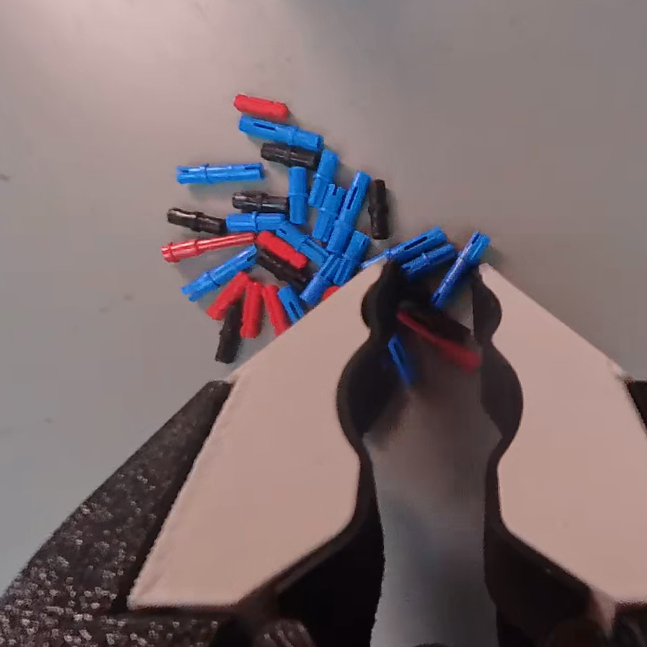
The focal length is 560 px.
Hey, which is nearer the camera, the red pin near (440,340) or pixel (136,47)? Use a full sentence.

The nearer to the camera, of the red pin near (440,340) and pixel (136,47), is the red pin near (440,340).

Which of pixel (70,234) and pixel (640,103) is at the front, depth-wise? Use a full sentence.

In the depth comparison of pixel (70,234) and pixel (640,103), the closer one is pixel (640,103).

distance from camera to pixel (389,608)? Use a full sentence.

Along the camera's viewing axis, pixel (389,608) is 149 mm out.

